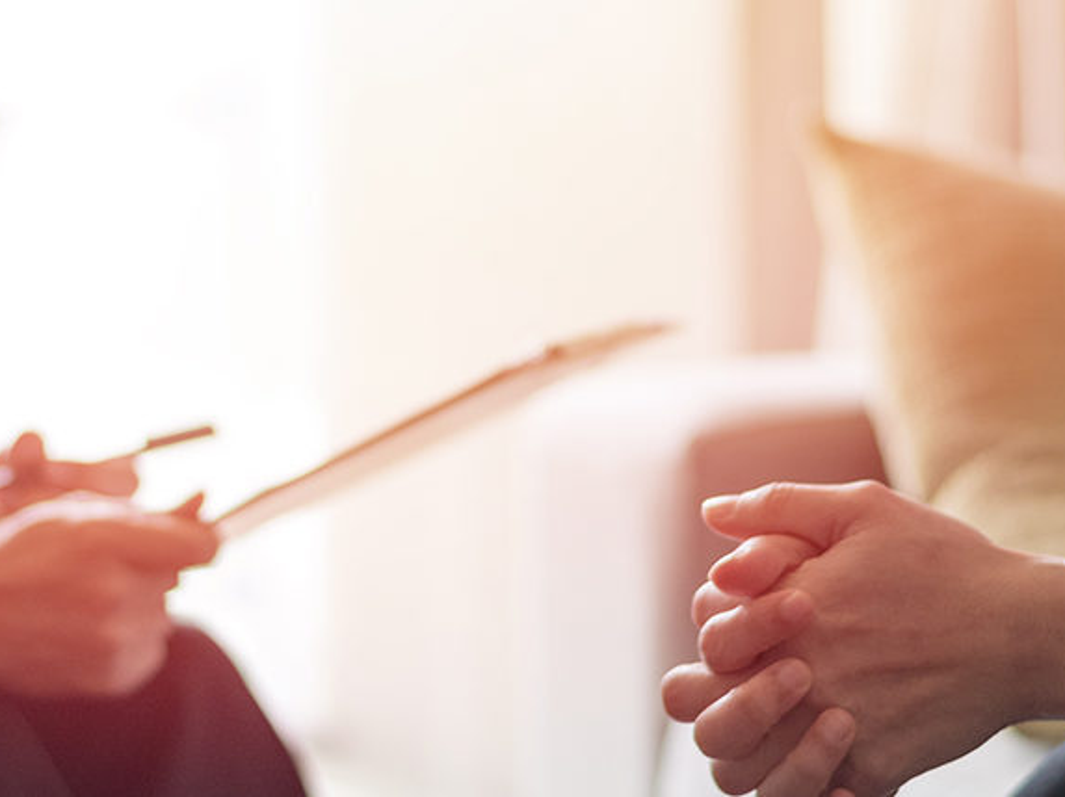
Input: What's the length of the vector from the clipboard near (432,426) to the pen near (147,446)? (in feet)
Output: Approx. 0.5 feet.
Input: Can you tell how far the pen near (147,446) is from the camera? (in feet)
Output: Approx. 4.2 feet.
Input: Of the sofa cushion near (1034,340) and the clipboard near (432,426), which sits deeper in the scene?
Output: The sofa cushion.
